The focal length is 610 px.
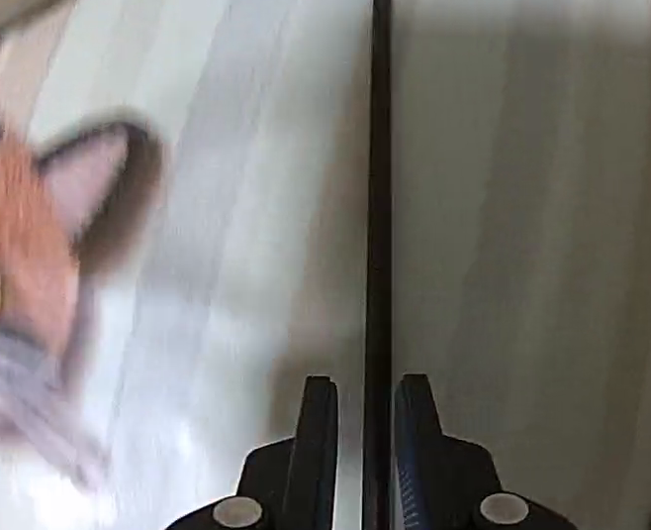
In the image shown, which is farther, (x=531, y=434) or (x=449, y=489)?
(x=531, y=434)

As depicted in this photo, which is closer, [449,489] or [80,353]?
[449,489]

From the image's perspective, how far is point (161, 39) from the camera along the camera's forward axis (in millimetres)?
149

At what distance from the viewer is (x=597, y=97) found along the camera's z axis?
152 millimetres

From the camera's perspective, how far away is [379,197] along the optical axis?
0.483 ft

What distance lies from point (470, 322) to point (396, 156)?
4.5 centimetres

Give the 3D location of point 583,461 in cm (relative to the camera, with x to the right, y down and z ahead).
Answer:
(6.7, 5.2, 14.3)

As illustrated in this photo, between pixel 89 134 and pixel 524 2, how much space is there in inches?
4.91

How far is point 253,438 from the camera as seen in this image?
0.462 ft

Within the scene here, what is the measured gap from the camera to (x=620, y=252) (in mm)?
148

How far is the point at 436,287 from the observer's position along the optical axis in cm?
14.6

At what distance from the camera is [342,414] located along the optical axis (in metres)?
0.142

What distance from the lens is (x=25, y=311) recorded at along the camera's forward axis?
14.1cm

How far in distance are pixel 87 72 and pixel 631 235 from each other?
0.501ft

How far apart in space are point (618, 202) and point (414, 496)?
10.5 cm

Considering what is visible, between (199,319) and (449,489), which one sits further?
(199,319)

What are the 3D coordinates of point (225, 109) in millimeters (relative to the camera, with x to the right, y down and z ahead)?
(-26, -39, 148)

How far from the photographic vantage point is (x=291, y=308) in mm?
144

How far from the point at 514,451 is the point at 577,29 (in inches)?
4.63

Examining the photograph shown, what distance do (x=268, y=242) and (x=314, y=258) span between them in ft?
0.038

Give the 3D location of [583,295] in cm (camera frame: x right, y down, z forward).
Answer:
(6.6, 0.8, 14.7)
